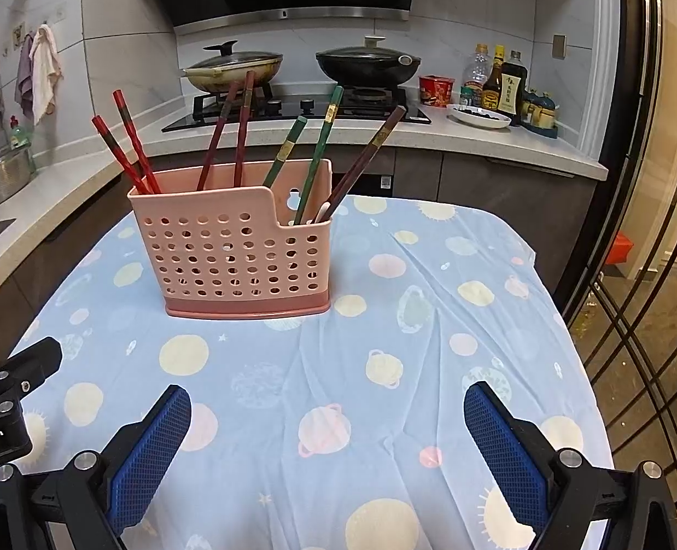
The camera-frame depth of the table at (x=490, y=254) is 450 millimetres.
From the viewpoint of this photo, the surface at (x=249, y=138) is 752 millimetres away.
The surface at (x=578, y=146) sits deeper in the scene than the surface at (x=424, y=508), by 626 millimetres.
